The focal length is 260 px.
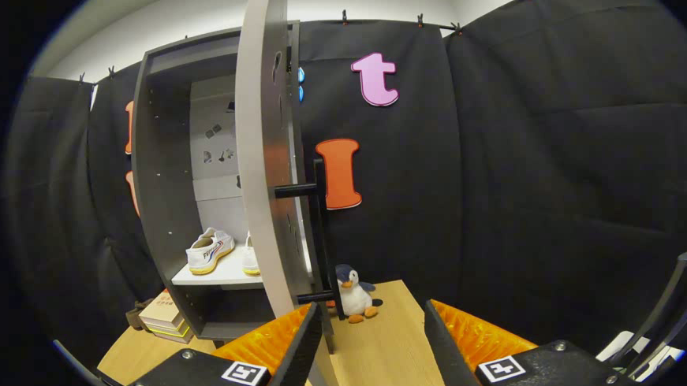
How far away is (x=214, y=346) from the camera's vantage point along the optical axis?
573 millimetres

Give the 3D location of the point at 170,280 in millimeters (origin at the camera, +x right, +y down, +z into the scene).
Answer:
(-400, 220, 460)

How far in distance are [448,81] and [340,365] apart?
117.9 centimetres

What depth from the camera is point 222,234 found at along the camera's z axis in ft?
2.075

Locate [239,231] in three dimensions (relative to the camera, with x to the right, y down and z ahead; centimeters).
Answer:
(-32.1, 13.4, 74.1)

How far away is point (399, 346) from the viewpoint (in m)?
0.552

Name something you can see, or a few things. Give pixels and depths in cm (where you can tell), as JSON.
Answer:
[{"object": "black bar handle", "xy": [320, 236]}, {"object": "small penguin plush", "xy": [354, 293], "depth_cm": 76.0}, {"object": "pale shelf", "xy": [216, 277], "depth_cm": 48.1}, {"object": "wooden floor", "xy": [386, 370], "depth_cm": 46.4}, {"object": "grey shoe cabinet", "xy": [161, 165], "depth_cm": 50.6}]

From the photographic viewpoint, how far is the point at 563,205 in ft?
1.810

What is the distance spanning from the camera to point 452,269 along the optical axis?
39.35 inches

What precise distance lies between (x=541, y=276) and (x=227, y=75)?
1263mm

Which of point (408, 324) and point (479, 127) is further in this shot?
point (479, 127)

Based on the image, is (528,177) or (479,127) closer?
(528,177)

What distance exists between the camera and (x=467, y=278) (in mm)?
968

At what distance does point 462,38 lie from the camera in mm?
830

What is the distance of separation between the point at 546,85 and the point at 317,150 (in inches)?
32.81

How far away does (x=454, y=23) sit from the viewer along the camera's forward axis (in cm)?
92.9

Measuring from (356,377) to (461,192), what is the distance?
84.9cm
